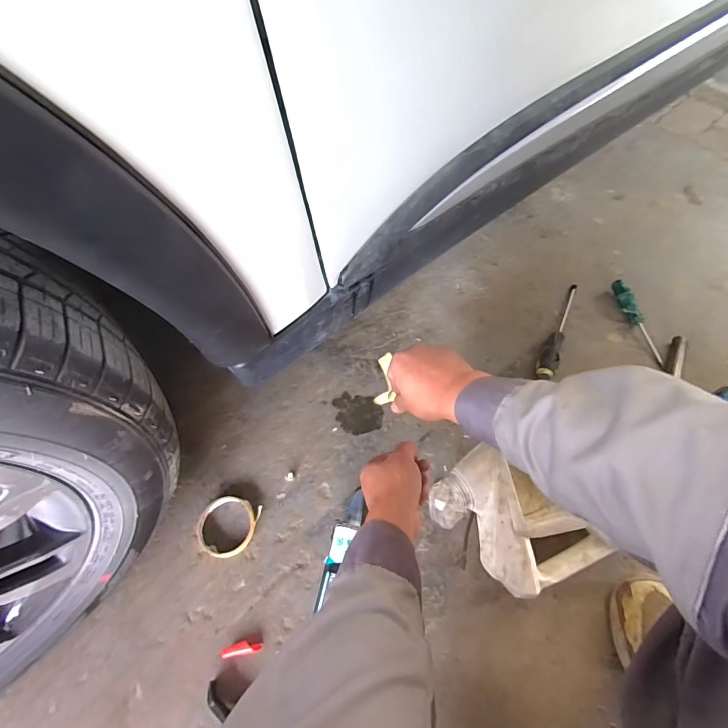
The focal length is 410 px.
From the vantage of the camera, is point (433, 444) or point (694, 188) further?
point (694, 188)

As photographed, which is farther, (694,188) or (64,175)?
(694,188)

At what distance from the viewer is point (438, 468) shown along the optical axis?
0.652 meters

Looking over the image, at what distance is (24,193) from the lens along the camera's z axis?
15.6 cm

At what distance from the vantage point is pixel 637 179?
100.6cm

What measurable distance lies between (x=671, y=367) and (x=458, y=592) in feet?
1.833

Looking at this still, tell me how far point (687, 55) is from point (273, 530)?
865 millimetres

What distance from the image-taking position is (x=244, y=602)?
1.815ft

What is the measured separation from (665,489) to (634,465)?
0.019 m

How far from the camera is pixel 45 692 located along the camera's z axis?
1.620ft

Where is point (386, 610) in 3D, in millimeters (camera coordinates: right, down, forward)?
(17, 178, 294)

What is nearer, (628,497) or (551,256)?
(628,497)

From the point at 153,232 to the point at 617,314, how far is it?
2.793 ft

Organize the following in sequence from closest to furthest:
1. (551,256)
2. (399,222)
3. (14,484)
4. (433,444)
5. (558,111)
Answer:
(14,484) < (399,222) < (558,111) < (433,444) < (551,256)

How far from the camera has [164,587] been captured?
1.828 feet

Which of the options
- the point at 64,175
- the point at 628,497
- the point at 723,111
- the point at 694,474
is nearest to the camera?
the point at 64,175

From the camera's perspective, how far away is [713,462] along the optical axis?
0.712 feet

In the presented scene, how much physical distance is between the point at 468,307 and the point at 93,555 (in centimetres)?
69.3

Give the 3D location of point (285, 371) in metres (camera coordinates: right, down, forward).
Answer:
(-0.140, 0.013, 0.726)

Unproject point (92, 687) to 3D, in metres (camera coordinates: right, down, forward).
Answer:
(-0.338, 0.403, 0.506)

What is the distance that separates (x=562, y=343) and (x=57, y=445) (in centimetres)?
76.1

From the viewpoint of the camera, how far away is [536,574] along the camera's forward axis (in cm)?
53.3

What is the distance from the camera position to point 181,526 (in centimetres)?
59.0
